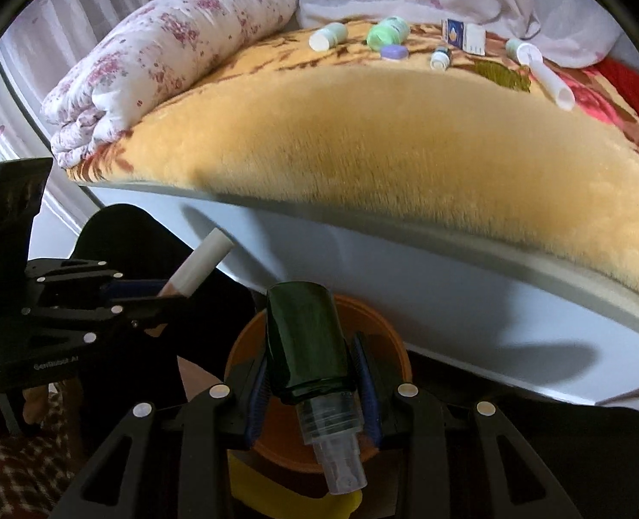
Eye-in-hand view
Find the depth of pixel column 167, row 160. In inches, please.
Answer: 9.1
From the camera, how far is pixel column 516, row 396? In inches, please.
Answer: 13.3
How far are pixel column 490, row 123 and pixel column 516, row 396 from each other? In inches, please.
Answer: 19.2
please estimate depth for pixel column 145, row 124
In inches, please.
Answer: 10.6
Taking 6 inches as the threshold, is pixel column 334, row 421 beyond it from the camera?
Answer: Nope
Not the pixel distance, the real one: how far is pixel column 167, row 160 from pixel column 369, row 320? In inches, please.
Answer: 12.2
